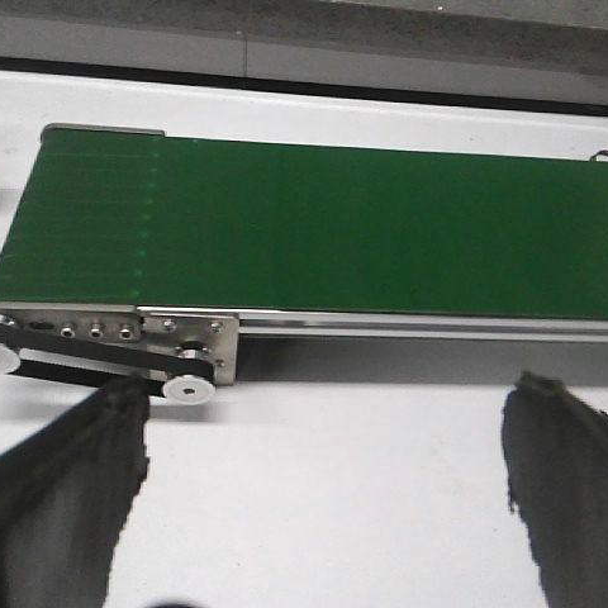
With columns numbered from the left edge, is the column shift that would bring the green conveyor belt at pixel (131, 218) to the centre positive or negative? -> positive
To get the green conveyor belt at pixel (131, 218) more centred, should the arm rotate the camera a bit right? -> no
